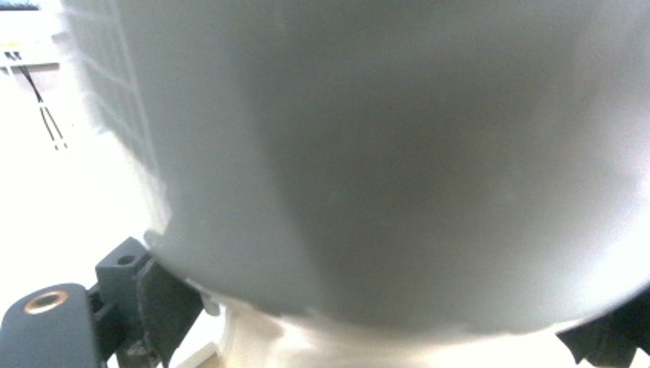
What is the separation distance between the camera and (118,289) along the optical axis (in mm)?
68

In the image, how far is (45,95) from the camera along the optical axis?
4.048ft

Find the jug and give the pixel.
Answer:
(384, 154)

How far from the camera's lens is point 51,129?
1.275m

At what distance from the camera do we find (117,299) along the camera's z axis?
0.069 m

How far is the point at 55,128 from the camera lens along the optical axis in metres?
1.286

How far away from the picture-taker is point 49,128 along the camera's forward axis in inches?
50.03

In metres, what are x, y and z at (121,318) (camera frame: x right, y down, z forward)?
(-0.042, 0.028, 0.069)

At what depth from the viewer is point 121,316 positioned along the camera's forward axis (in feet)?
0.227

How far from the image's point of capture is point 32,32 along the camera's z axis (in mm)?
1183
